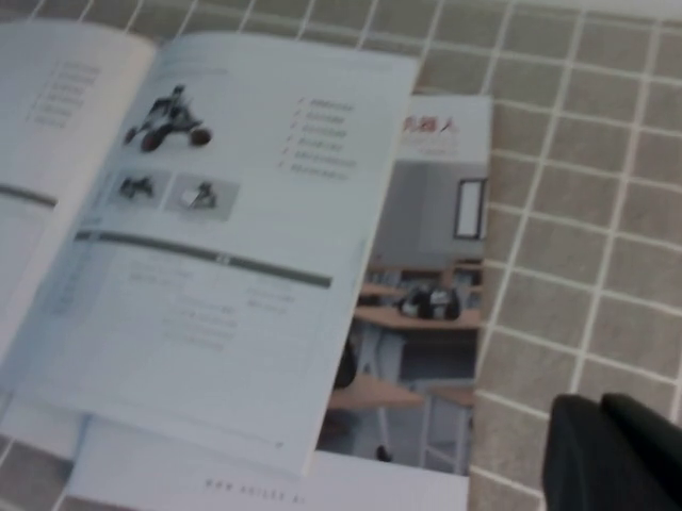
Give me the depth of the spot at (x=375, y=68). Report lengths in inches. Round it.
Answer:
18in.
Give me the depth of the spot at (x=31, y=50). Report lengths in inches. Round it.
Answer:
19in.
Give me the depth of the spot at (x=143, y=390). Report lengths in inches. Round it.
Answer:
14in.
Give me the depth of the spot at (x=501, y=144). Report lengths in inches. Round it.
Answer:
17in.
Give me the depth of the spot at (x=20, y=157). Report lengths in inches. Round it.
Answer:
18in.
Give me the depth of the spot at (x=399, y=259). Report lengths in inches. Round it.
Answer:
15in.
